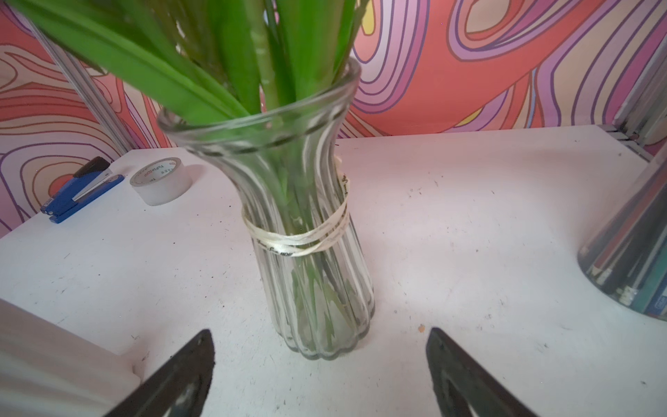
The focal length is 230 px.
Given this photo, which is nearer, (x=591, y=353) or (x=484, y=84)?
(x=591, y=353)

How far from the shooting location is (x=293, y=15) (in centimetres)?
7.8

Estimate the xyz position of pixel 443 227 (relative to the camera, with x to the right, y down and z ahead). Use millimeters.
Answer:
(163, 25, 311)

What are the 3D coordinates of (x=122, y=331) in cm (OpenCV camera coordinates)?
(-23.7, 13.7, 27.7)

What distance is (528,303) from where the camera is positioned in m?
0.227

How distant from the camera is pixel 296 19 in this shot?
79mm

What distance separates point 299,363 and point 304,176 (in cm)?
18.8

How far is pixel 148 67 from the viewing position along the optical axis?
2.93 inches

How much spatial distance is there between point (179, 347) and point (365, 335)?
20.0 cm

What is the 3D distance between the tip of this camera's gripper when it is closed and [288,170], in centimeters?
7.0

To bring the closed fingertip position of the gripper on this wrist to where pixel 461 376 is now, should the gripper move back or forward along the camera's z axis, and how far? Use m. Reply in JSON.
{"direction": "back", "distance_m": 0.023}

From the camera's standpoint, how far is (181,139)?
0.091 metres

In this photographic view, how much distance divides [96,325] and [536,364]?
469 mm

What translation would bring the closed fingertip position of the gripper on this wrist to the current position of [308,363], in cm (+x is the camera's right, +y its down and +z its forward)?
(-1.4, 8.7, 12.6)

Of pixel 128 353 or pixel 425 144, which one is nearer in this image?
pixel 128 353

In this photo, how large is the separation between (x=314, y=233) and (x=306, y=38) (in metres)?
0.088

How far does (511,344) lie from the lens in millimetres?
205

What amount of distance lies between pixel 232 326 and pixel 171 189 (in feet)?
1.070

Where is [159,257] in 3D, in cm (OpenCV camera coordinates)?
(-24.9, 7.1, 35.8)

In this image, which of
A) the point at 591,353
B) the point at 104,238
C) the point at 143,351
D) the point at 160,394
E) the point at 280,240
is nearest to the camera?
the point at 160,394

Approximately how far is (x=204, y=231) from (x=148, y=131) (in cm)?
52.2

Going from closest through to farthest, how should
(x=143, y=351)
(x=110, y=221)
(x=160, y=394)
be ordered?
(x=160, y=394) → (x=143, y=351) → (x=110, y=221)

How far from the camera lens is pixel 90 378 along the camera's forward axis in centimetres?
18.0

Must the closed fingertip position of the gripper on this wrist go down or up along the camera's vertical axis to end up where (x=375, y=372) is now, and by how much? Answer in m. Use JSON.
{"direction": "down", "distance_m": 0.086}

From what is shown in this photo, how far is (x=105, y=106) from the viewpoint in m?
0.671

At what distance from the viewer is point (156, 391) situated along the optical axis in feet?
0.213
